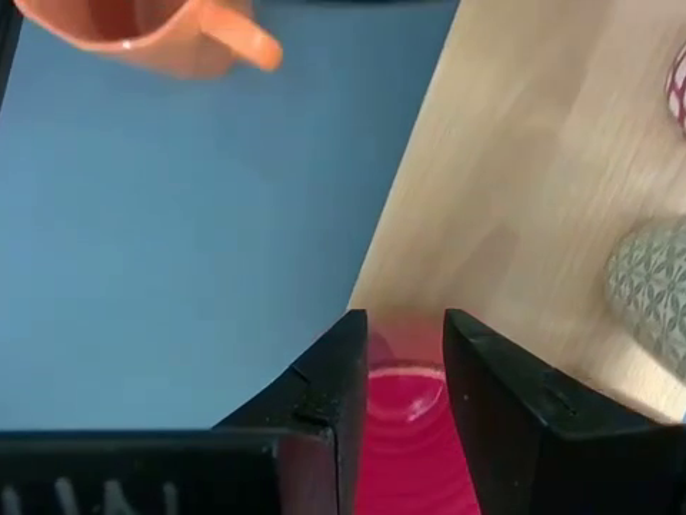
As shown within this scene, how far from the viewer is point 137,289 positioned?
302mm

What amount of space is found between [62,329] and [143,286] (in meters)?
0.065

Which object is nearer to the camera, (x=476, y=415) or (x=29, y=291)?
(x=476, y=415)

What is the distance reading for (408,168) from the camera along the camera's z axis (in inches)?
9.31

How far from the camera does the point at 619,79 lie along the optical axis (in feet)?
0.720

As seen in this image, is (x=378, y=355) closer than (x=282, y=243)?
Yes

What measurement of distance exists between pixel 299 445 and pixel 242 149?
264mm

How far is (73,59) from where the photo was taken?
28.7 centimetres

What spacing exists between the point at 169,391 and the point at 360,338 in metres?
0.262

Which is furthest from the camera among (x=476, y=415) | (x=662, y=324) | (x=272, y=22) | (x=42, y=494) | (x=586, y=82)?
(x=272, y=22)

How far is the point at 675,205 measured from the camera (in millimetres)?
224

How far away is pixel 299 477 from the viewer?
39 mm

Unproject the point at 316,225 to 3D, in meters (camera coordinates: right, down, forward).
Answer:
(-0.016, -0.020, 0.284)

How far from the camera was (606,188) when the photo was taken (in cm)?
22.6

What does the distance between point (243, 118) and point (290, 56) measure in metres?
0.046

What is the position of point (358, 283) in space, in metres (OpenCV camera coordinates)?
(0.008, 0.014, 0.246)

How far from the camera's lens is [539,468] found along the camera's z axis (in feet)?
0.195
